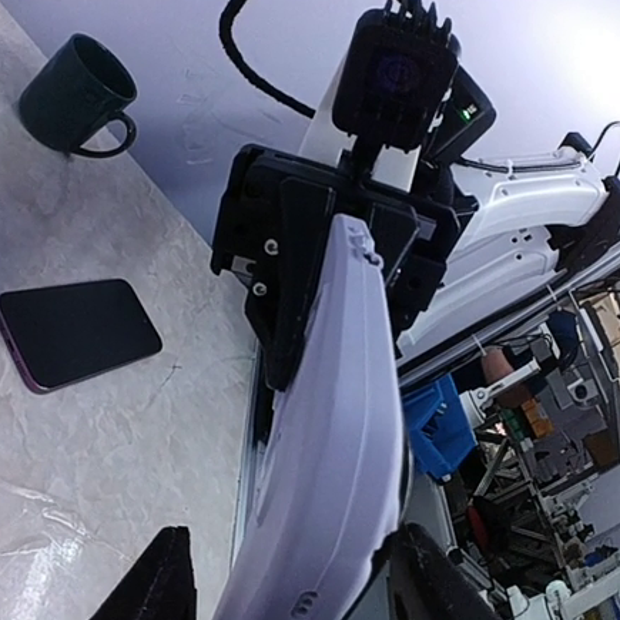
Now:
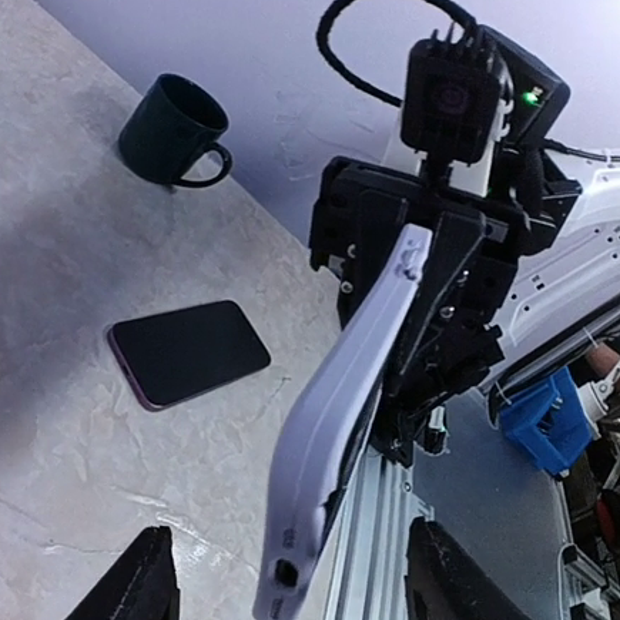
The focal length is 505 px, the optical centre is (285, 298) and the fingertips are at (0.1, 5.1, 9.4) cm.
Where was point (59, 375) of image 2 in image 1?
out of view
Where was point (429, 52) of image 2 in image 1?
[385, 20]
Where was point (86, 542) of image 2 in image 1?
out of view
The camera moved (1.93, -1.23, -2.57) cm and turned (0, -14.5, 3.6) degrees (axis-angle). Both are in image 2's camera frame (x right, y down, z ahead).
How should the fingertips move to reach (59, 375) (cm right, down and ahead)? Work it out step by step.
Same point in image 1: out of view, so can't triangulate
Depth by eye ≈ 29.9 cm
Right of the camera ≈ -14.5 cm
Down from the camera ≈ 4.9 cm
Offset = (right, down, depth) - fingertips = (-14.5, 4.9, 29.9) - (0.1, 5.1, 9.4) = (-14.6, -0.2, 20.5) cm
Is that point where the fingertips would close? no
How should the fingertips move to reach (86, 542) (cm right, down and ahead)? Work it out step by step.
Same point in image 1: out of view, so can't triangulate
Depth by eye ≈ 24.6 cm
Right of the camera ≈ -11.2 cm
Down from the camera ≈ 13.7 cm
Offset = (right, down, depth) - fingertips = (-11.2, 13.7, 24.6) - (0.1, 5.1, 9.4) = (-11.3, 8.6, 15.2) cm
Is that point where the fingertips would close? no
